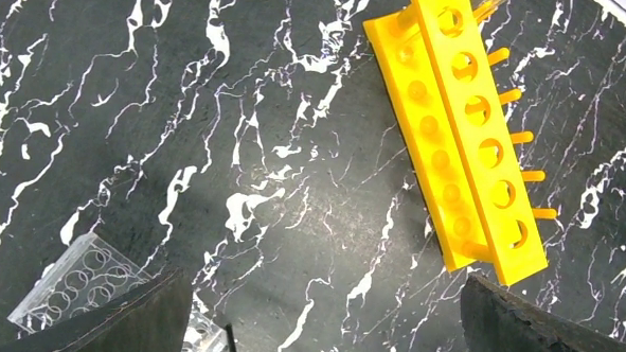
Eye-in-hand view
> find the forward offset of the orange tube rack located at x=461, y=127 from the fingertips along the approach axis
About 178 millimetres along the axis.
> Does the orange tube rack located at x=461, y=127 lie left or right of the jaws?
That's right.
